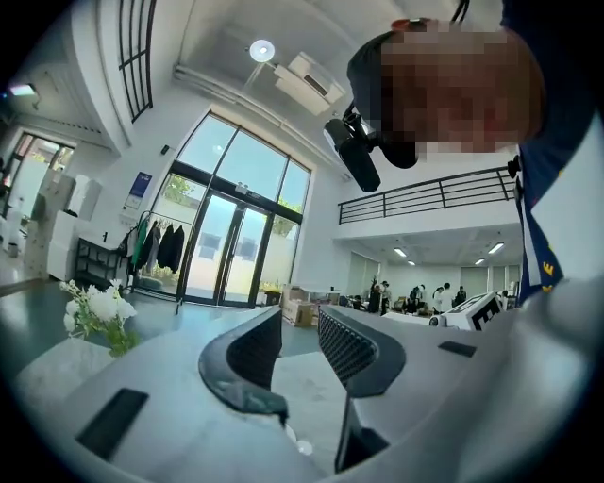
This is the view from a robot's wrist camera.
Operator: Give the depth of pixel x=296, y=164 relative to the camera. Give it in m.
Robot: ~4.264 meters
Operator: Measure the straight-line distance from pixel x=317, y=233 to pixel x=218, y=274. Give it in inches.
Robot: ~110.1 inches
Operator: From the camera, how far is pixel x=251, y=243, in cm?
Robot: ~325.8 centimeters
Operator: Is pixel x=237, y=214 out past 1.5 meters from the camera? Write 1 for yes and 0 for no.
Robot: 1
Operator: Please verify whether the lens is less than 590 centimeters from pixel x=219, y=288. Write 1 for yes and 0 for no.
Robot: 1
